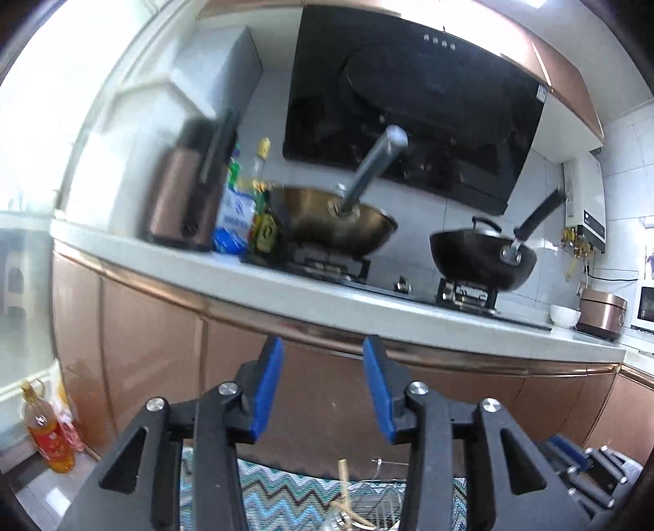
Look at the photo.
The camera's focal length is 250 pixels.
does the copper cabinet fronts at (164, 347) exceed 0.52m in distance from the camera No
What's the distance to the range hood at (409, 110) from the camera position? Round it. Tell me briefly. 0.54m from the camera.
How far is the spot at (161, 224) from me, looking through this camera? Round it. Answer in a sentence. That's 0.38m.
How far is the range hood at (409, 110) to the spot at (161, 224)? Round it. Tell me briefly. Roughly 0.65m in a straight line.
how much further back is the spot at (198, 165) compared to the spot at (276, 296)
Round it. Answer in a sentence. My estimate is 0.05m.
Distance of the spot at (354, 142) from the lens? Round it. Tell me briefly. Approximately 0.77m.
